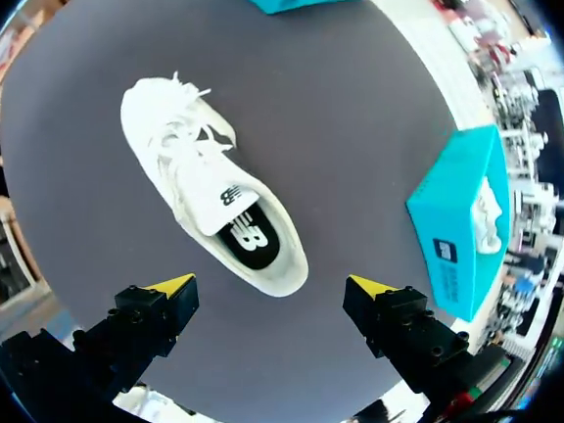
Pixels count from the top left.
**Tell me how far into the scene the insole sits, measured from the camera. Reply in plain English.**
Depth: 0.230 m.

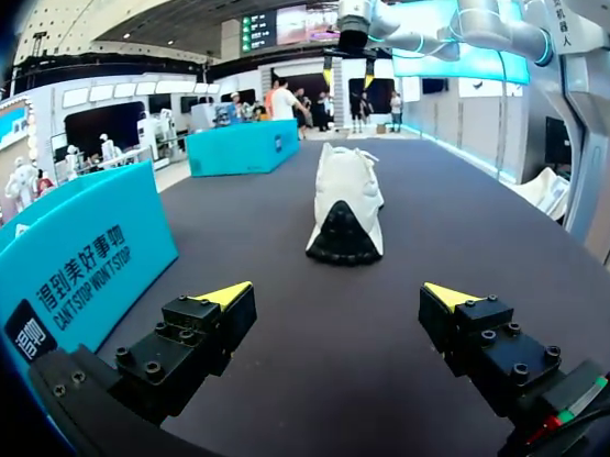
**Tell me how far into the scene the shoe @ (346, 236) sits, measured from the camera. Reply in plain English.**
Depth: 0.244 m.

